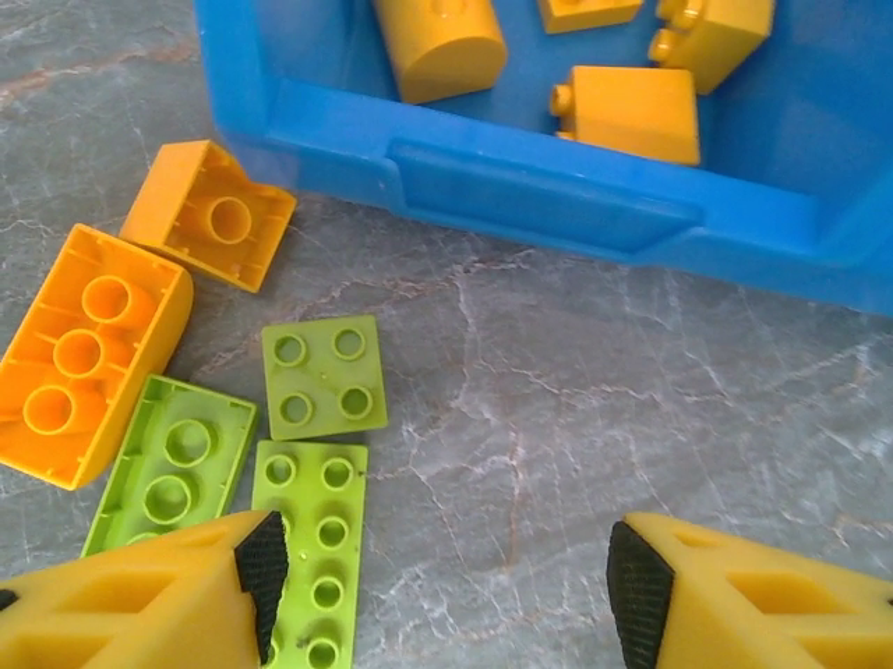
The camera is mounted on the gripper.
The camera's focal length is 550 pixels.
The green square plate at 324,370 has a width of 3.2 cm.
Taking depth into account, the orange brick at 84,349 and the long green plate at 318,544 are 8.3 cm apart.
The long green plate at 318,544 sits 15.3 cm from the camera.
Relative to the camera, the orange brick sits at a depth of 14.6 cm.
